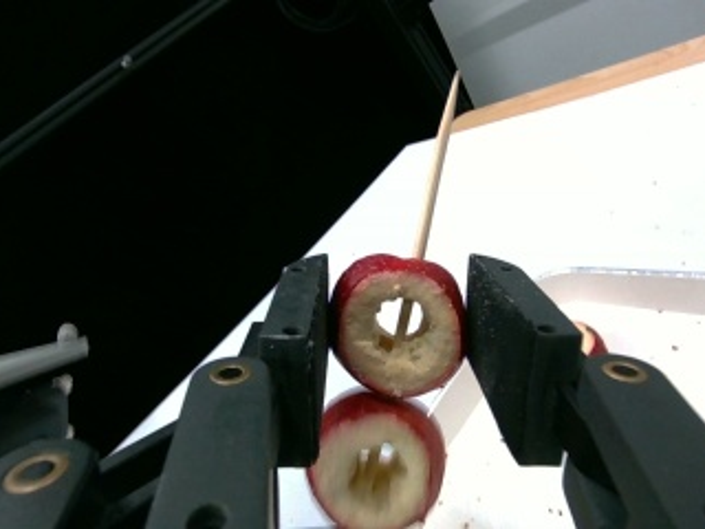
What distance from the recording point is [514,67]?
5.023ft

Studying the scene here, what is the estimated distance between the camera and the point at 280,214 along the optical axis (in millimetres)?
1336

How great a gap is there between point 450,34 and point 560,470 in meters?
1.668

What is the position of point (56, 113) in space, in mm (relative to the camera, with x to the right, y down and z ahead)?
(-660, -337, 1070)

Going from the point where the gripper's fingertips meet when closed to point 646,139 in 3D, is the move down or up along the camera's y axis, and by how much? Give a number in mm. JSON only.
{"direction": "up", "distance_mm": 88}

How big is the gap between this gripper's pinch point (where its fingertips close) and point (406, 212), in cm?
36.2

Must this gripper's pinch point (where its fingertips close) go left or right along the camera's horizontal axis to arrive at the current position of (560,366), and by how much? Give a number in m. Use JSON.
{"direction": "right", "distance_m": 0.020}

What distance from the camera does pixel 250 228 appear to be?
1299mm

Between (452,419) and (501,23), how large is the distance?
1.546 meters

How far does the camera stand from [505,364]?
80mm

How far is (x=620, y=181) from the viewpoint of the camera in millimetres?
294

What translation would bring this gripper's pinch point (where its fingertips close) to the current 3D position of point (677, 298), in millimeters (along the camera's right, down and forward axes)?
(126, 8, 85)

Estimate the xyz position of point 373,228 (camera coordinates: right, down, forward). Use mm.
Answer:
(22, -37, 490)

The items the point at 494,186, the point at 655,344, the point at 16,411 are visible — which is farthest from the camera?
the point at 494,186

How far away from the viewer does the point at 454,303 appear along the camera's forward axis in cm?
9.1

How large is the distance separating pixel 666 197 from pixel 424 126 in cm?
135.6

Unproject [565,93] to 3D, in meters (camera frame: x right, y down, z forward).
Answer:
(0.220, -0.177, 0.490)

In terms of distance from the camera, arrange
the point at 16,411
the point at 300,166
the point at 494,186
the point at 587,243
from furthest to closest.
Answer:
the point at 300,166
the point at 494,186
the point at 587,243
the point at 16,411

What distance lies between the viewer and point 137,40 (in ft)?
3.744

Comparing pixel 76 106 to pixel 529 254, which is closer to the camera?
pixel 529 254

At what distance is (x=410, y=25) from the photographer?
1.405m

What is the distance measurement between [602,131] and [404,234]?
0.177m

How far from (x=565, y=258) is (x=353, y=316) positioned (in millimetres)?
224

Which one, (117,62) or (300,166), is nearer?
(117,62)

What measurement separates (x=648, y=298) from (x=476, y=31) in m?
1.557

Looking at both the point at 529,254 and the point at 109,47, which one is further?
the point at 109,47

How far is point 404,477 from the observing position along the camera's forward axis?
8.6 centimetres
